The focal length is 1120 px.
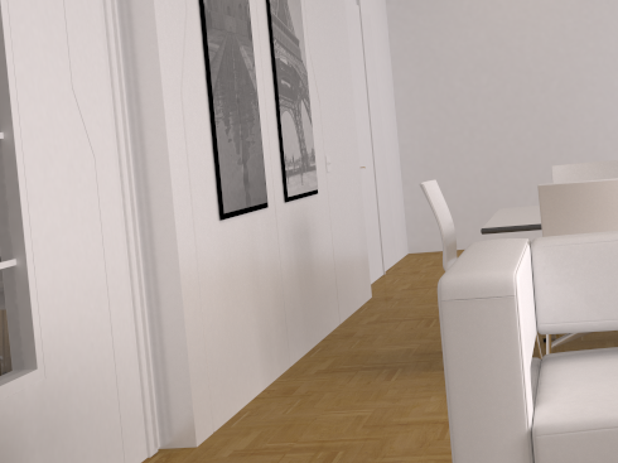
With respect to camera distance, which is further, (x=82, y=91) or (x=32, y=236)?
(x=82, y=91)

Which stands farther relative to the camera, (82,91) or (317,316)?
(317,316)

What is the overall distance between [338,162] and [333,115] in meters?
0.32

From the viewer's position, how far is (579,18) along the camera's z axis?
422 inches

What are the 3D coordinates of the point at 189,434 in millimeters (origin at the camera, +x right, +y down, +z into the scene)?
(-478, 822, 4658)

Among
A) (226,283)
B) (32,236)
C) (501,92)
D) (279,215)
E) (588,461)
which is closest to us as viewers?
(588,461)

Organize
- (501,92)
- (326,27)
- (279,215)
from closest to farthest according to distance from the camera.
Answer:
(279,215) → (326,27) → (501,92)

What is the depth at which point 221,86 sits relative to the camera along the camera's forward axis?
17.2 ft

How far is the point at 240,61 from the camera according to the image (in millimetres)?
5547

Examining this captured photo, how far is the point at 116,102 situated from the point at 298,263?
2.19 meters

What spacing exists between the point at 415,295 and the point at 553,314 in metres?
5.25

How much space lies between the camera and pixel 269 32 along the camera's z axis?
6.15 meters

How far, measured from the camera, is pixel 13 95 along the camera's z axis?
3.71 metres

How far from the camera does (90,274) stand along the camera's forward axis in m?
4.18

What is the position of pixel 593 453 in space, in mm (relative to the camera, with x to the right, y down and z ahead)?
(628, 491, 2454)

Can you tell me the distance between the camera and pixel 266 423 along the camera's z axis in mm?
4920

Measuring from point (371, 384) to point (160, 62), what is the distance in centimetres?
192

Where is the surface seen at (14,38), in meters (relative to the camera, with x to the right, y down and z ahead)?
(-0.96, -0.63, 3.74)

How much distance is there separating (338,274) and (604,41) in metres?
4.76

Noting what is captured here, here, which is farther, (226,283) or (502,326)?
(226,283)

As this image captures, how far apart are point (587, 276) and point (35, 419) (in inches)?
72.3

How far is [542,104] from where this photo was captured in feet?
35.7

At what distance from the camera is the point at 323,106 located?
7345 millimetres
